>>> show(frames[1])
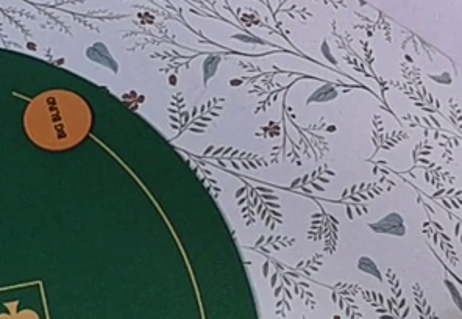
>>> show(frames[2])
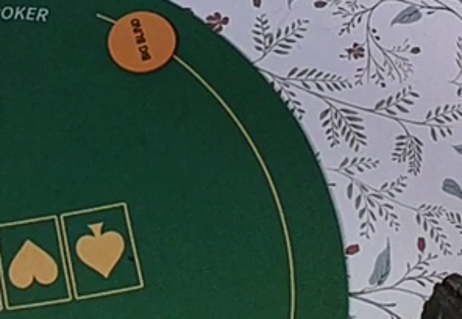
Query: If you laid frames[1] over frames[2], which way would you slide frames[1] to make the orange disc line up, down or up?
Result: Up
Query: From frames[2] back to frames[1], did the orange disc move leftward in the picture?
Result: Yes
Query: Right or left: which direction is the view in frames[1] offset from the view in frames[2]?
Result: Right
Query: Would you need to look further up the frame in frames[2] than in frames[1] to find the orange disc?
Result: Yes
